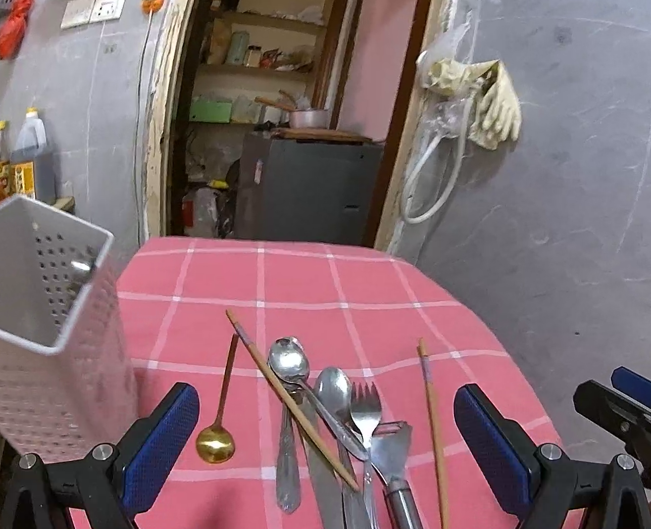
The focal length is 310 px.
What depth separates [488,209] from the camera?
2.497ft

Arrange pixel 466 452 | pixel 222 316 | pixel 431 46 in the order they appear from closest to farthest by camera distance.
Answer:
pixel 466 452, pixel 222 316, pixel 431 46

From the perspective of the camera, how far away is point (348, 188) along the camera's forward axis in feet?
4.230

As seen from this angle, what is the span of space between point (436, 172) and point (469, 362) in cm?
72.3

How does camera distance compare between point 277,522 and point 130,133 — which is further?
point 130,133

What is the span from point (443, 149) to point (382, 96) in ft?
2.258

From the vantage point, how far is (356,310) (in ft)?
1.240

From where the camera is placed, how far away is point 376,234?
3.439 feet

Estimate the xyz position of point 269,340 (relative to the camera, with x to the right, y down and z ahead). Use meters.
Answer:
(-0.057, 0.077, 0.308)

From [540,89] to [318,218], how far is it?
97.1cm

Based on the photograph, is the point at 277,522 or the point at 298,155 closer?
the point at 277,522

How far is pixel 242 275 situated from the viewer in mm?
395

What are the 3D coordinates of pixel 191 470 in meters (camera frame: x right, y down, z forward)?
(-0.093, 0.138, 0.164)

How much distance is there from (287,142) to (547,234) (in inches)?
35.77

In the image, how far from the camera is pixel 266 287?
38.6 cm

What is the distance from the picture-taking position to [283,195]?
3.918ft

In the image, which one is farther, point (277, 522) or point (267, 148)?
point (267, 148)

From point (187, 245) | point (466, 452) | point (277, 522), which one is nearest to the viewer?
point (277, 522)

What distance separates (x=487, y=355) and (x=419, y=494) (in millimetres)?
205

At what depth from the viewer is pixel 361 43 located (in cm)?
147.2

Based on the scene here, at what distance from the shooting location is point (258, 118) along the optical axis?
5.837 ft

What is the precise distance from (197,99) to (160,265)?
160.8 cm

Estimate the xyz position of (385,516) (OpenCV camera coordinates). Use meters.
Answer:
(0.041, 0.169, 0.158)
